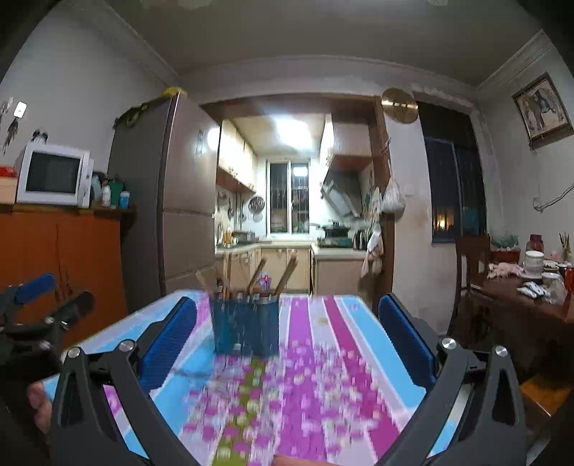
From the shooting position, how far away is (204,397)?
0.900ft

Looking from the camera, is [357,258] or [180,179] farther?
[357,258]

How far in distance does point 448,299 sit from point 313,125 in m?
2.49

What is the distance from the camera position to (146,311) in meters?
0.60

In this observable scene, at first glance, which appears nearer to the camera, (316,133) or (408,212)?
(408,212)

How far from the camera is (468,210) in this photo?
1543 mm

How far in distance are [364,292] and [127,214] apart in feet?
6.16

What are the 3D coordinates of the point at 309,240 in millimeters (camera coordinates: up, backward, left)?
(-49, -3562, -343)

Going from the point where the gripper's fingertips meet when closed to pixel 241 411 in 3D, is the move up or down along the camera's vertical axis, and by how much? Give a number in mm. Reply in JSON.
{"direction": "down", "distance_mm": 229}

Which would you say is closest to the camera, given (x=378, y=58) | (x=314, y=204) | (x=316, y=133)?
(x=378, y=58)

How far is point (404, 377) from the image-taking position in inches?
12.17

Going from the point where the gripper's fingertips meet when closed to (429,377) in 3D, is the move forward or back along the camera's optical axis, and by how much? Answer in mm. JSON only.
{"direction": "back", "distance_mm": 73}

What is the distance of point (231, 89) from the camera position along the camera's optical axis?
157.2 cm

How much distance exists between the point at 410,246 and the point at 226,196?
2710 mm

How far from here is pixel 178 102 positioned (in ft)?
3.12

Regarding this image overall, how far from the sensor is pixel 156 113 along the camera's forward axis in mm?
969

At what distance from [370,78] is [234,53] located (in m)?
1.21

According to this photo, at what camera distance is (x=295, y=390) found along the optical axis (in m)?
0.31

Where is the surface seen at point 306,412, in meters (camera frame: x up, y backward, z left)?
(-0.266, -0.256, -0.027)

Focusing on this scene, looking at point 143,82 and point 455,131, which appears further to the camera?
point 455,131

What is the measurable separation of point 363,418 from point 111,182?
4.236 ft

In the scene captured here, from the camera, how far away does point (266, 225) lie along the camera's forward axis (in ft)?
12.63

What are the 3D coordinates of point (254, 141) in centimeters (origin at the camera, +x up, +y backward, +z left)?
(144.5, -306.1, 50.5)

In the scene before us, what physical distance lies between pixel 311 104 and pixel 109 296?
1.96 metres

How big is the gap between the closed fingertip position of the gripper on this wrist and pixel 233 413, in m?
0.27

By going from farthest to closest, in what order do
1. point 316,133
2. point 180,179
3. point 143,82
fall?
1. point 316,133
2. point 143,82
3. point 180,179

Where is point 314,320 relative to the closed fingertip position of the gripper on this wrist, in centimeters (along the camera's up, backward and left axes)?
(-21.2, -49.6, -7.6)
